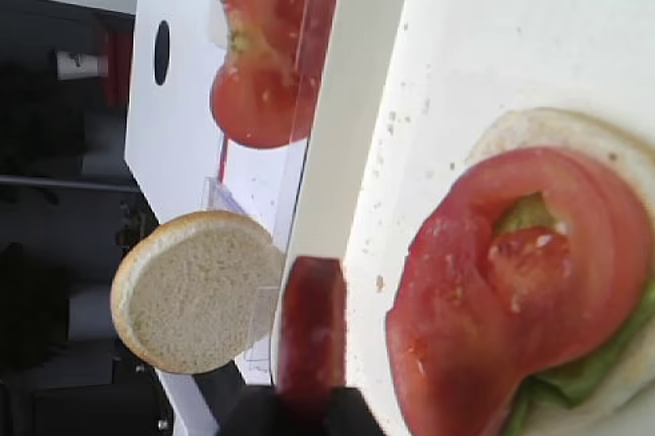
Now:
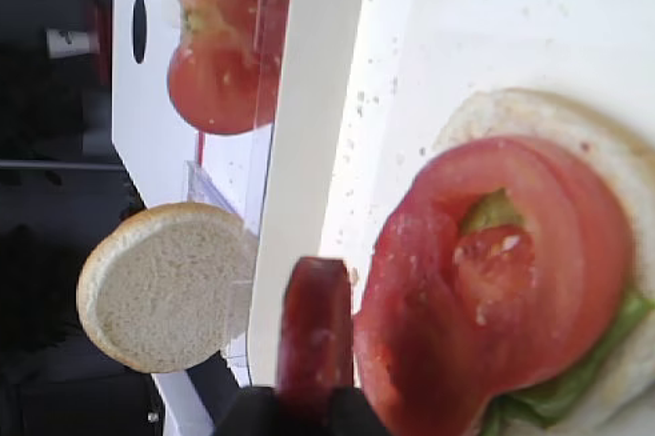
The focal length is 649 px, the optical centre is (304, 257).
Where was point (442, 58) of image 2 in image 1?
[474, 82]
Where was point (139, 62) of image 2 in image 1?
[160, 83]
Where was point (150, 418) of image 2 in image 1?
[159, 425]
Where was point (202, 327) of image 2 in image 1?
[224, 331]
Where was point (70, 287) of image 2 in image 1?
[61, 306]
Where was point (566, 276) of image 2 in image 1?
[597, 266]
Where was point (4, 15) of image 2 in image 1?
[13, 36]
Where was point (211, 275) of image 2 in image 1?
[236, 281]
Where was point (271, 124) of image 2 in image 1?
[306, 139]
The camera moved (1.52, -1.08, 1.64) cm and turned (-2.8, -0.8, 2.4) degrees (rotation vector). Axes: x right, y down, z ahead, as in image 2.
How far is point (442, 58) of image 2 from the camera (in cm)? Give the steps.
Match in image 1: (474, 82)
Lens distortion: small
Corrected for the turn = (474, 82) rotated by (2.8, 0.8, -2.4) degrees = (478, 39)
Parallax in x = 478 - 442 = 36 px
Pixels from centre = 478 - 304 = 174 px
Depth = (focal length * move right - pixels from centre * move ahead) / parallax = (649 * 1.52 - 174 * 1.64) / 36 = (986.48 - 285.36) / 36 = 701.12 / 36 = 19.5 cm
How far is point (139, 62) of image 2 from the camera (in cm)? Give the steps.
Match in image 1: (160, 83)
Lens distortion: small
Corrected for the turn = (160, 83) rotated by (2.8, 0.8, -2.4) degrees = (160, 55)
Parallax in x = 160 - 139 = 21 px
Pixels from centre = 160 - 304 = -144 px
Depth = (focal length * move right - pixels from centre * move ahead) / parallax = (649 * 1.52 - (-144) * 1.64) / 21 = (986.48 - (-236.16)) / 21 = 1222.64 / 21 = 58.2 cm
